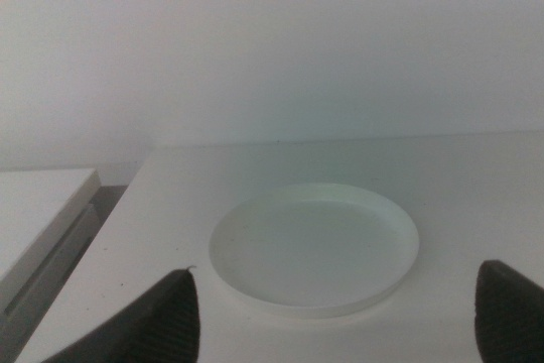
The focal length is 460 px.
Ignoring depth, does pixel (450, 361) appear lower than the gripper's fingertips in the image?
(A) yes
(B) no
A
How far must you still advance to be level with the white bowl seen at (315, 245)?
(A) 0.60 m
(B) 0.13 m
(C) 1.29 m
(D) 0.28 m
D
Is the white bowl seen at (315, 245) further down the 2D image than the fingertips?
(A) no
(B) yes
A
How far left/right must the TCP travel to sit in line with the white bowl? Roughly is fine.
0.01 m to the left
